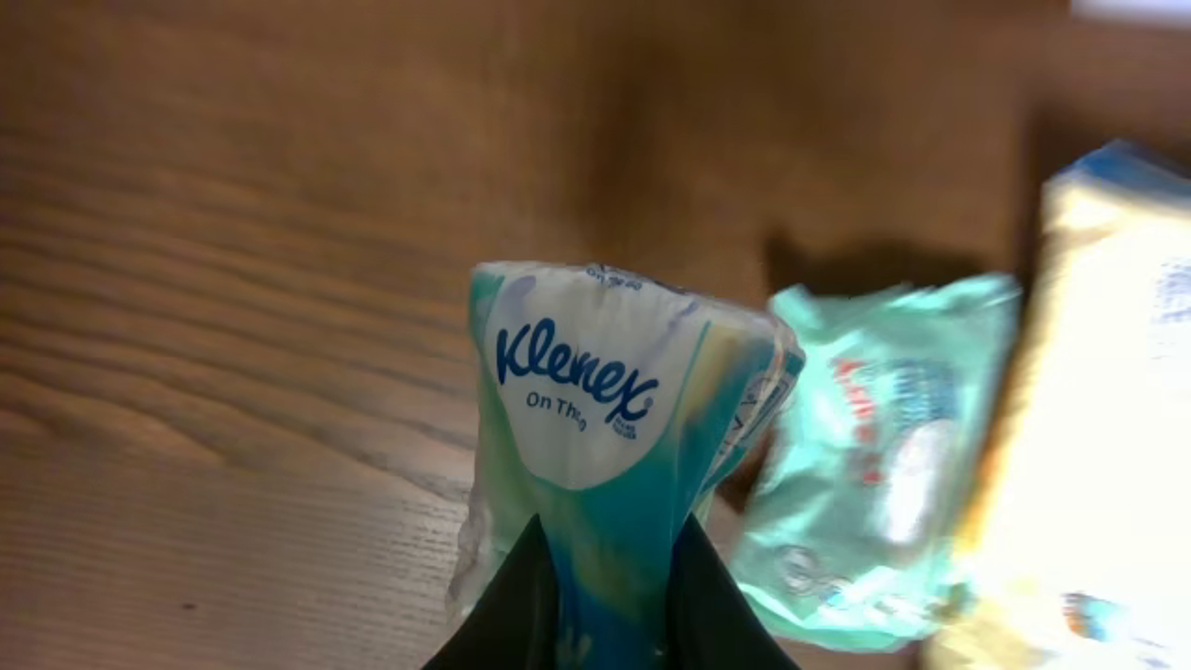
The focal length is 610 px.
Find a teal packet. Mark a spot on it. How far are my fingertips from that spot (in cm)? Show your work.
Where the fingertips would meet: at (594, 550), depth ~ 9.5 cm
Teal packet: at (842, 557), depth ~ 17.6 cm
Forward = object depth - fingertip depth = 17.6 - 9.5 = 8.1 cm
Right of the fingertips ~ 7.2 cm
Down from the fingertips ~ 3.1 cm
Straight-line distance = sqrt(forward**2 + right**2 + down**2) = sqrt(8.1**2 + 7.2**2 + 3.1**2) = 11.3 cm
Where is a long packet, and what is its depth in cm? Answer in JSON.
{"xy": [639, 373], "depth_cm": 8.1}
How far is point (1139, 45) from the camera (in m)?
0.194
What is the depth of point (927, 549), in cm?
17.4
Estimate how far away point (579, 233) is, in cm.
20.1
